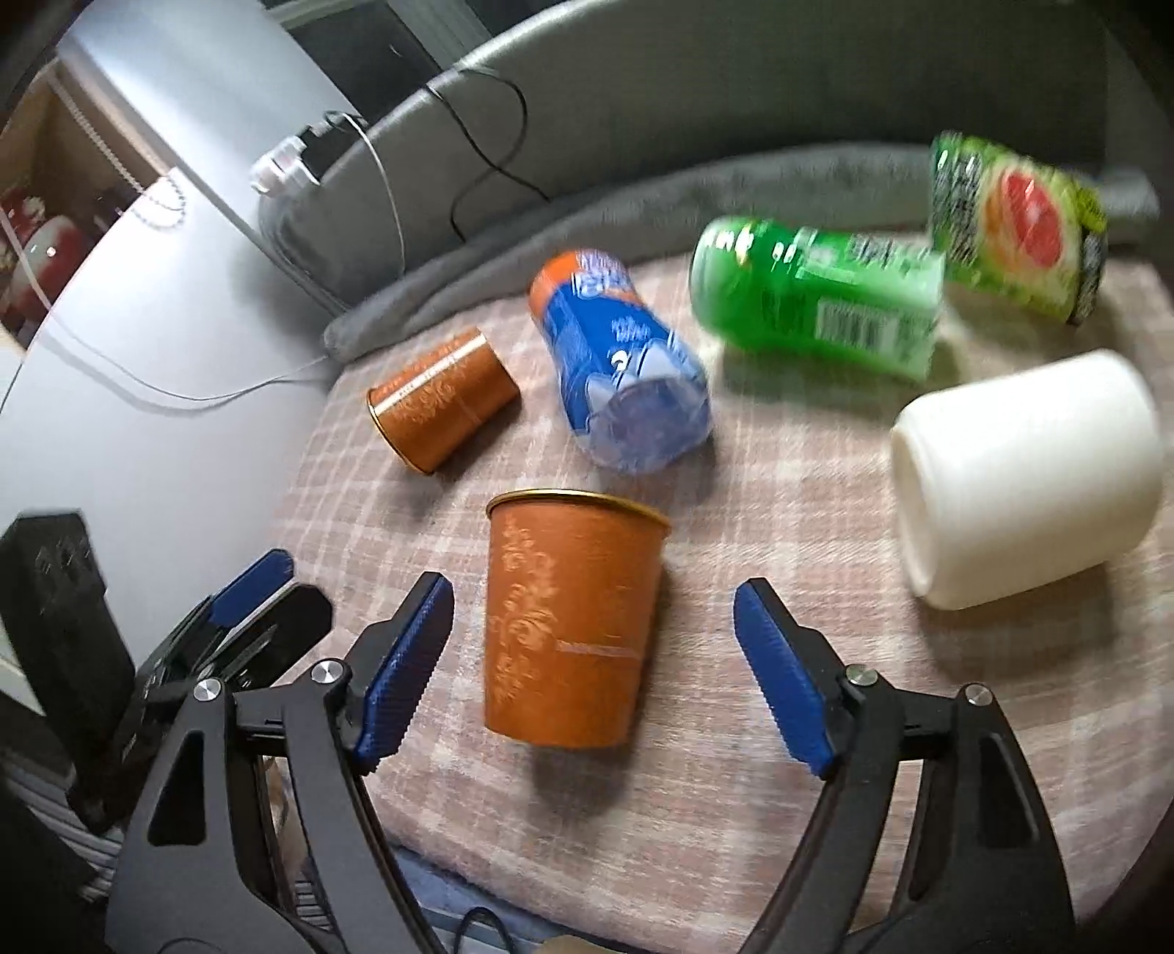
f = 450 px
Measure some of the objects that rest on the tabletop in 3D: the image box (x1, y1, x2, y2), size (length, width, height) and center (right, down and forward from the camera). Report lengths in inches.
1. orange paper cup: [485, 489, 670, 748], [3.2, 2.0, 2.8], [0.0, 2.2, 6.1] in
2. blue plastic bottle: [530, 250, 712, 473], [4.5, 2.3, 2.5], [0.6, -2.4, 8.8] in

